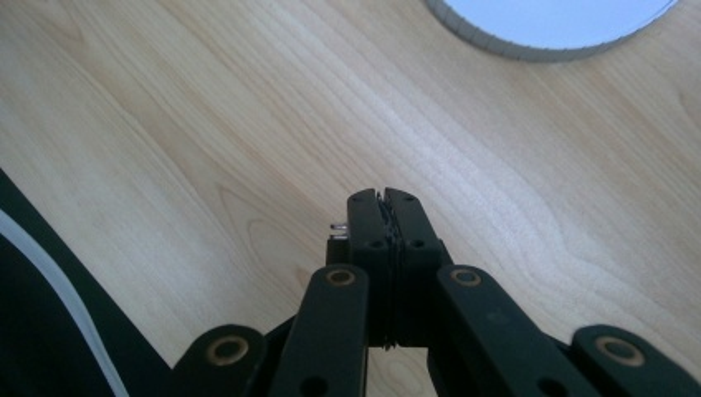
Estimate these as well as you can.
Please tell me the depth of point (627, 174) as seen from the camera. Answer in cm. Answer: It's about 21 cm away.
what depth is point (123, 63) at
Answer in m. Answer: Maybe 0.24 m.
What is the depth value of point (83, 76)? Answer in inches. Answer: It's roughly 9 in from the lens.
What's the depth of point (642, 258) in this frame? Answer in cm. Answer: Point (642, 258) sits about 20 cm away.
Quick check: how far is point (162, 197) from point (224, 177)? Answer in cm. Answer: About 4 cm, straight-line.
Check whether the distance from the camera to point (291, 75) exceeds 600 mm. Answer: No
